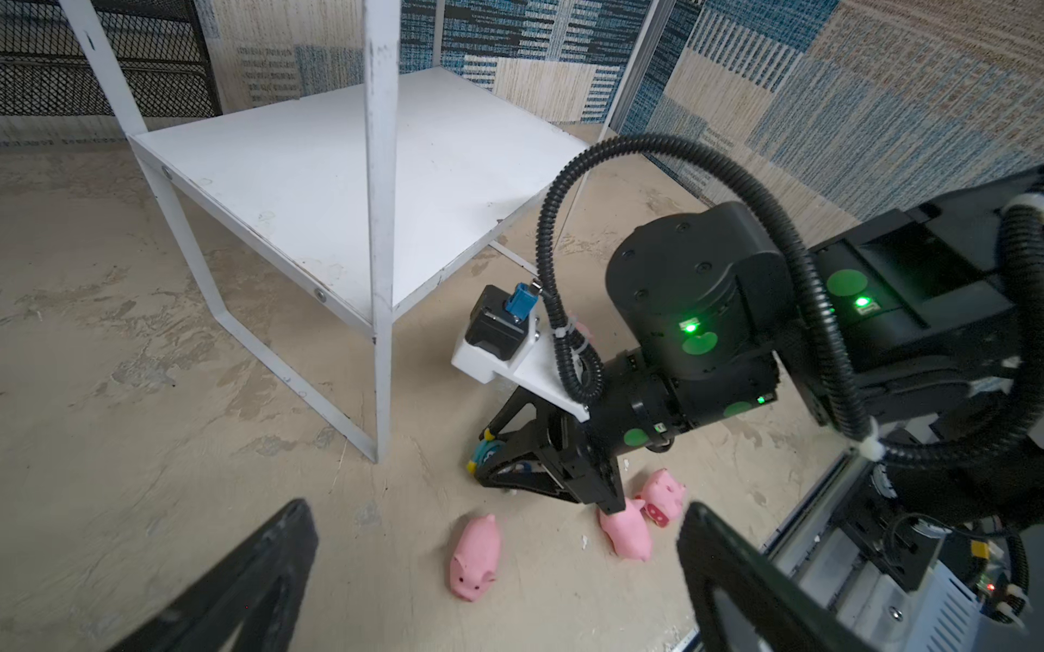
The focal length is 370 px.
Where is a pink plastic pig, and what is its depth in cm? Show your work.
Location: (476, 555)
Edge pixels: (454, 553), (498, 560)
Size in pixels = sqrt((498 - 454)**2 + (560 - 553)**2) = 45 px
Actual size ~ 3.0 cm
Distance from the camera = focal length * actual size / size in pixels = 370 * 3.0 / 45 = 24.7 cm
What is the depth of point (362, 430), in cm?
30.6
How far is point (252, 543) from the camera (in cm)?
7.2
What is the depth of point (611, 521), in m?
0.29
